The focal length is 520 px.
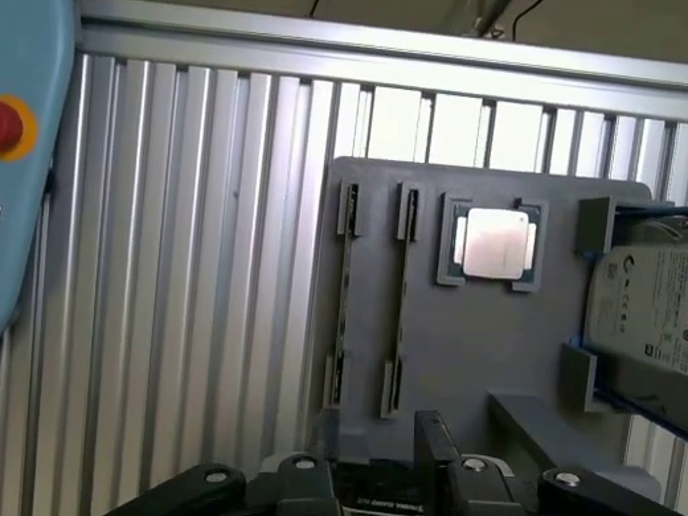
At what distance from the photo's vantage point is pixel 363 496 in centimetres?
27.0

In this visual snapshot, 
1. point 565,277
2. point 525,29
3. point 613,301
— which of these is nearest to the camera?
point 613,301

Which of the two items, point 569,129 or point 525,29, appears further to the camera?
point 525,29

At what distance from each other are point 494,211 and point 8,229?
28.7 cm

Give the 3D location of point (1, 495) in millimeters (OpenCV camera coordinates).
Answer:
(-234, 163, 343)

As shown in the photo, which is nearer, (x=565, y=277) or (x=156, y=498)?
(x=156, y=498)

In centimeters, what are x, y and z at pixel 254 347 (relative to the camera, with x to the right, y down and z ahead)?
(-5.9, 5.9, 34.3)

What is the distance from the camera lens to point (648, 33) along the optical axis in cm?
123.2

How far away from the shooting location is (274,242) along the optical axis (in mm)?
342

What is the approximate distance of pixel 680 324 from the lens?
0.805ft

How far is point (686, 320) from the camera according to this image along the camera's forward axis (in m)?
0.24

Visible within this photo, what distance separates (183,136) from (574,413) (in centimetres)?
31.4

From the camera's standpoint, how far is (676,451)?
352mm

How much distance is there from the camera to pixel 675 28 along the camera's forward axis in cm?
123.5

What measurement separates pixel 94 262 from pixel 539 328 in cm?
29.5

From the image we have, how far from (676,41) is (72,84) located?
1.37 metres

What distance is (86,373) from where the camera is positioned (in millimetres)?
341

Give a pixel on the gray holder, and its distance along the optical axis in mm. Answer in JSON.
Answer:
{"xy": [466, 363], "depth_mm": 337}
